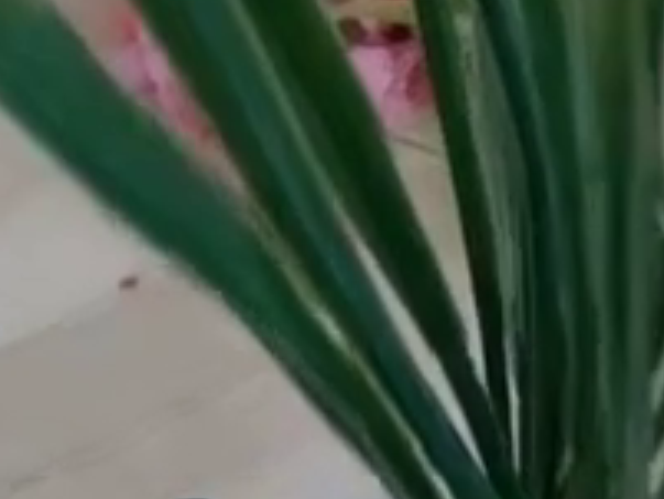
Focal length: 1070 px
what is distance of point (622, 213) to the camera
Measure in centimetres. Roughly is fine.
It's about 8 centimetres away.
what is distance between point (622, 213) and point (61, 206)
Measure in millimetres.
Roughly 186 millimetres.
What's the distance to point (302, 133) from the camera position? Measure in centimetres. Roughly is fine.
Approximately 7 centimetres.
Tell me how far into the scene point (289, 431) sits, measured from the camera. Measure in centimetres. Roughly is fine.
Somewhere near 24 centimetres.
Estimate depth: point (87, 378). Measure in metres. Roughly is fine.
Estimated at 0.23 metres.
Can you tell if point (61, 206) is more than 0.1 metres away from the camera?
yes
